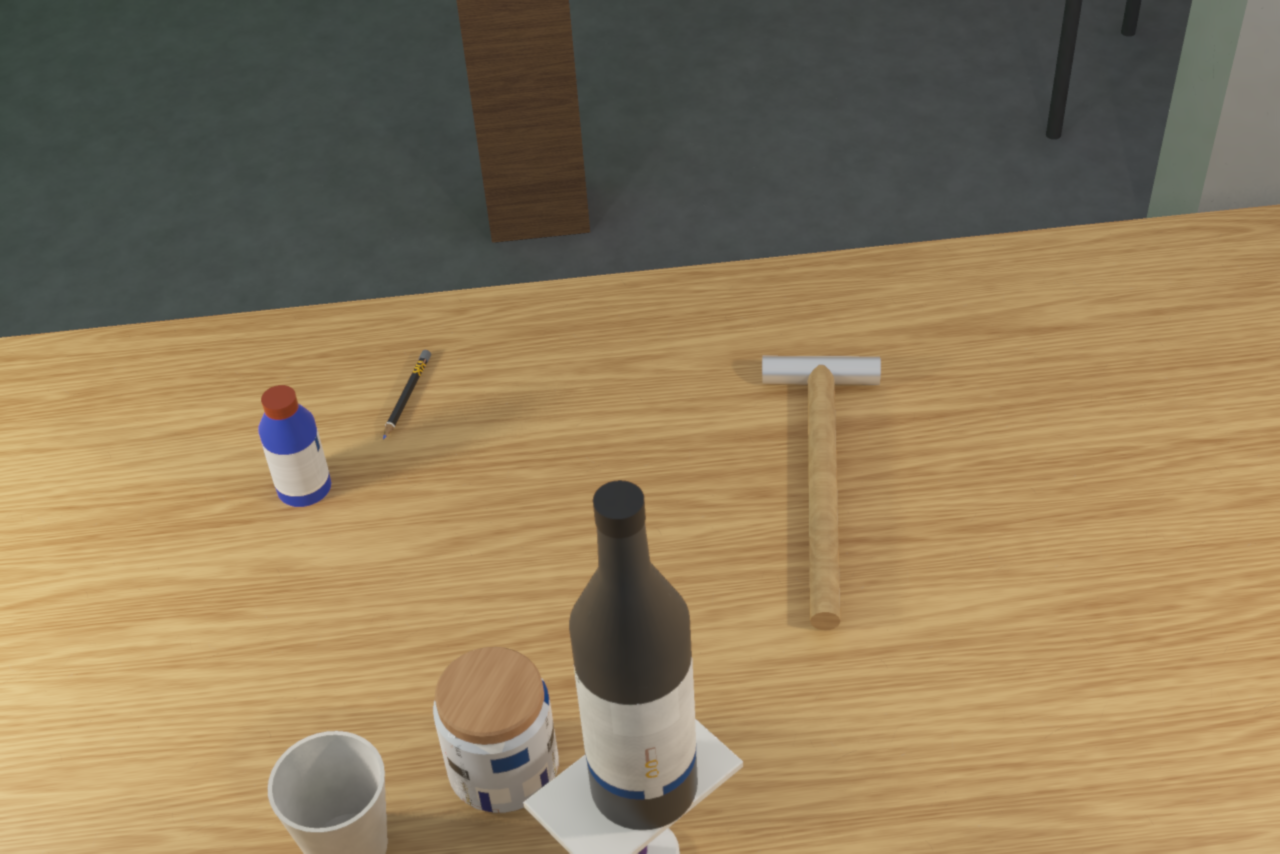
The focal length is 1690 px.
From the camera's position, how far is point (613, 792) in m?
1.14

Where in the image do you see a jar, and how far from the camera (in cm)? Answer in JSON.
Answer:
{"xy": [495, 728], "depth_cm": 122.6}

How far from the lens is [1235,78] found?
247.6 centimetres

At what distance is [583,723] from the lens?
43.85 inches

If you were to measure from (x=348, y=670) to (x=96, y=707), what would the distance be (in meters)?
0.21

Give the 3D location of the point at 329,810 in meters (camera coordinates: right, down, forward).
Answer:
(-0.237, 0.292, 1.292)

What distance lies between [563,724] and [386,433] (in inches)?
14.49

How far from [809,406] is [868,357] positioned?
8.1 centimetres

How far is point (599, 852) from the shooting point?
115.6 centimetres

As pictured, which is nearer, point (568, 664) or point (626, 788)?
point (626, 788)

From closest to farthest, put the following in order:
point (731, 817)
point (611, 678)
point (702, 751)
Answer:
point (611, 678)
point (702, 751)
point (731, 817)

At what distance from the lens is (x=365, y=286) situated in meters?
2.92

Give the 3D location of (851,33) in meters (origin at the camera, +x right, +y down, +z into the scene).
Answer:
(0.423, -0.787, 3.387)

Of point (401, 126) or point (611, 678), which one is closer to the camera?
point (611, 678)

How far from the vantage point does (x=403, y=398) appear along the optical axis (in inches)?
63.23

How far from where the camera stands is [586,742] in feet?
3.70

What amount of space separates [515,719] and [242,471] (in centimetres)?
46.5

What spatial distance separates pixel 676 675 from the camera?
1056 millimetres
